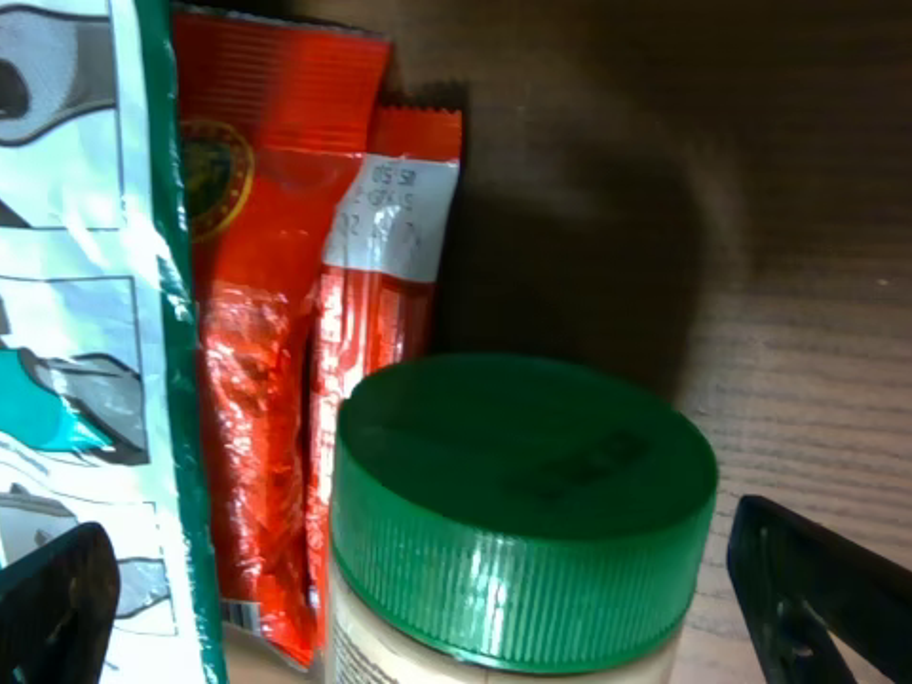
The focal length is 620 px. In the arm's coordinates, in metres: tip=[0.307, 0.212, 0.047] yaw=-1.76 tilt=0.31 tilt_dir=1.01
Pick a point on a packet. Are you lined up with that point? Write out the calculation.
Packet: at (0, 301)
Going straight down, the gripper lands at: (405, 565)
Error right in the image ≈ -0.085 m
Error up in the image ≈ 0.033 m
Image right, in the arm's axes = (cos(yaw), sin(yaw)) = (cos(-1.76), sin(-1.76)) = (-0.188, -0.982)
Image up, in the arm's axes = (-sin(yaw), cos(yaw)) = (0.982, -0.188)
Move = error right × image right + error up × image up = -0.085 × (-0.188, -0.982) + 0.033 × (0.982, -0.188) = (0.048, 0.077) m
Goal = tip + move = (0.307, 0.212) + (0.048, 0.077) = (0.355, 0.289) m
Distance to move = √(0.048² + 0.077²) = 0.091 m
Lined up (within 0.02 m)? 0.091 ≥ 0.02, so no
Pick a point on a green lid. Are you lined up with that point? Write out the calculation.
Green lid: at (523, 502)
Going straight down, the gripper lands at: (405, 565)
Error right in the image ≈ 0.017 m
Error up in the image ≈ 0.012 m
Image right, in the arm's axes = (cos(yaw), sin(yaw)) = (cos(-1.76), sin(-1.76)) = (-0.188, -0.982)
Image up, in the arm's axes = (-sin(yaw), cos(yaw)) = (0.982, -0.188)
Move = error right × image right + error up × image up = 0.017 × (-0.188, -0.982) + 0.012 × (0.982, -0.188) = (0.009, -0.019) m
Goal = tip + move = (0.307, 0.212) + (0.009, -0.019) = (0.316, 0.193) m
Distance to move = √(0.009² + (-0.019)²) = 0.021 m
Lined up (within 0.02 m)? 0.021 ≥ 0.02, so no
